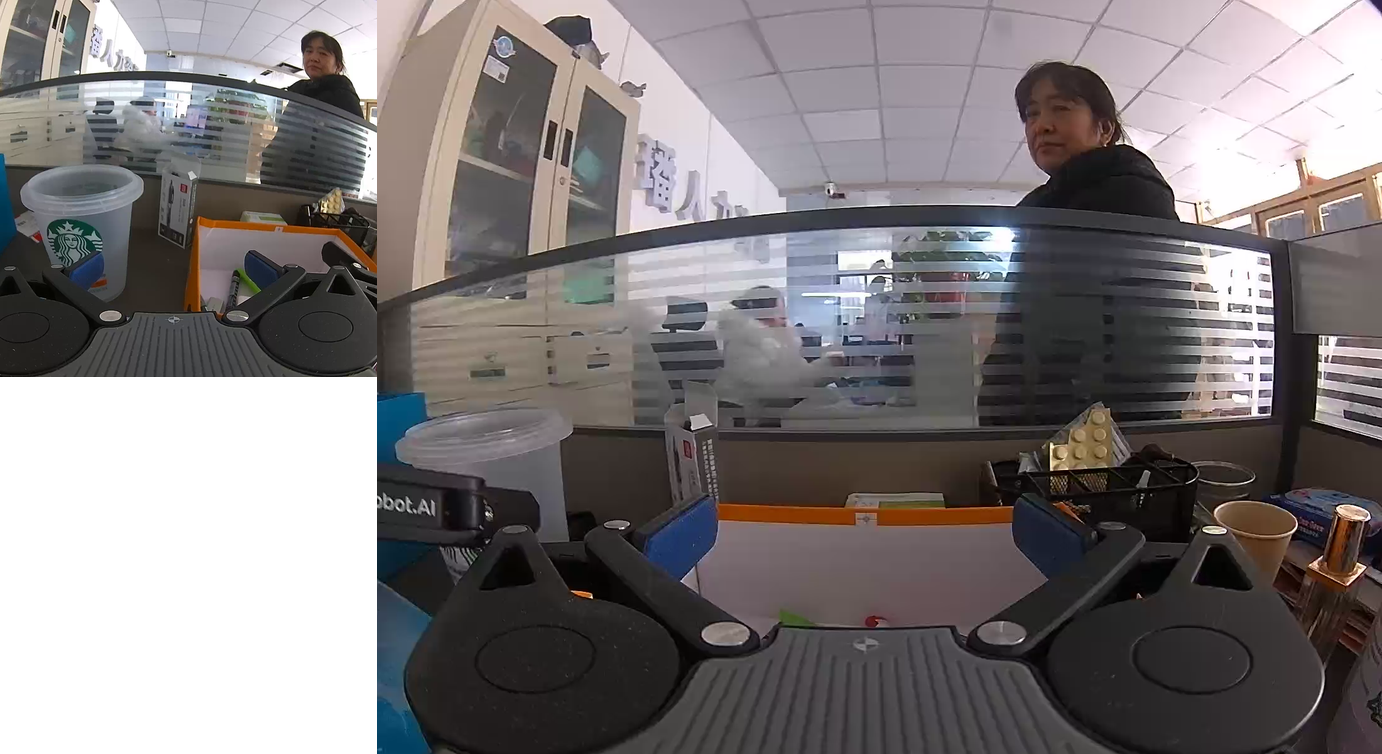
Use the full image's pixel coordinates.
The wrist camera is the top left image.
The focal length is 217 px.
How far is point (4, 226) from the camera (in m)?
0.355
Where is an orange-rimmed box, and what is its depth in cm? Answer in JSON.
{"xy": [267, 227], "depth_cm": 33.4}
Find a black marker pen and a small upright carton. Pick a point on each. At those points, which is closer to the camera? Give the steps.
Black marker pen: at (233, 285), depth: about 31.8 cm
Small upright carton: at (177, 211), depth: about 42.1 cm
Depths: 31.8 < 42.1
Answer: black marker pen
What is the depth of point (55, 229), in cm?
21.1
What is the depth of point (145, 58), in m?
3.954
